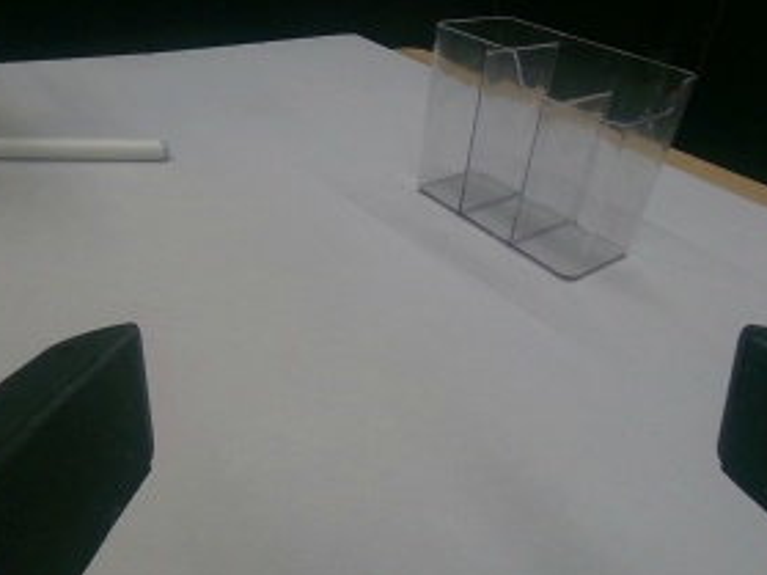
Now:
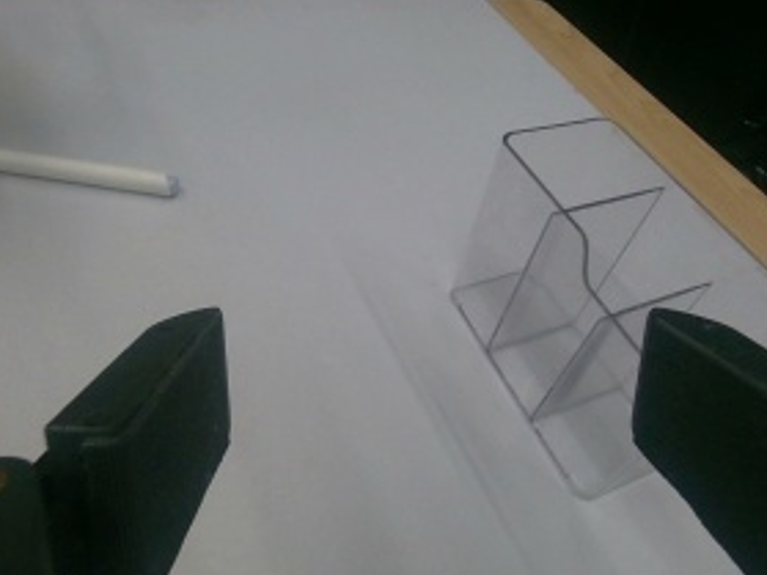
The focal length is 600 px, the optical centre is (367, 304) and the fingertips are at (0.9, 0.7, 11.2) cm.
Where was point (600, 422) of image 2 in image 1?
[566, 239]
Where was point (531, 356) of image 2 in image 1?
[497, 212]
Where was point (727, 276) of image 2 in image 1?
[624, 86]
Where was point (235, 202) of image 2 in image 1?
[218, 160]
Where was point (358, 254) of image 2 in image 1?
[333, 177]
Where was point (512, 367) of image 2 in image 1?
[484, 219]
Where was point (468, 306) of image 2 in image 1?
[435, 192]
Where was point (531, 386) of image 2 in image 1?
[502, 227]
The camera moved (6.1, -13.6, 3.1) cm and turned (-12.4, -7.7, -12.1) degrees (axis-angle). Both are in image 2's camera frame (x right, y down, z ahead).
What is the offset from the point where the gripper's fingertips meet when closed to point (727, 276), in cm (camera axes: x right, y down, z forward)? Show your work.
Same point in image 1: (624, 86)
Lens distortion: small
With the camera's turn undone = (624, 86) rotated by (12.4, 7.7, 12.1) degrees = (825, -18)
Parallax in y = -18 - 276 = -294 px
Pixels from centre = -18 - 304 = -322 px
Depth = (focal length * move down - pixels from centre * move ahead) / parallax = (600 * (-13.6) - (-322) * 3.1) / (-294) = (-8160 - (-998.2)) / (-294) = -7161.8 / (-294) = 24.4 cm
Right of the camera ≈ 14.8 cm
Down from the camera ≈ -1.2 cm
Offset = (right, down, depth) - fingertips = (14.8, -1.2, 24.4) - (0.9, 0.7, 11.2) = (13.9, -1.9, 13.2) cm
Would closing now pinch that exact spot? no
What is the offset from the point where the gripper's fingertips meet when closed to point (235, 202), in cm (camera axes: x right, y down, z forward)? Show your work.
Same point in image 1: (218, 160)
Lens distortion: small
With the camera's turn undone = (218, 160) rotated by (12.4, 7.7, 12.1) degrees = (342, -4)
Parallax in y = -4 - 202 = -206 px
Pixels from centre = -4 - 304 = -308 px
Depth = (focal length * move down - pixels from centre * move ahead) / parallax = (600 * (-13.6) - (-308) * 3.1) / (-206) = (-8160 - (-954.8)) / (-206) = -7205.2 / (-206) = 35.0 cm
Right of the camera = (x - centre x) * depth / focal length = (235 - 367) * 35.0 / 600 = -7.7 cm
Down from the camera = (y - centre y) * depth / focal length = (202 - 304) * 35.0 / 600 = -6.0 cm
Offset = (right, down, depth) - fingertips = (-7.7, -6.0, 35.0) - (0.9, 0.7, 11.2) = (-8.6, -6.7, 23.8) cm
Would closing now pinch that exact spot? no
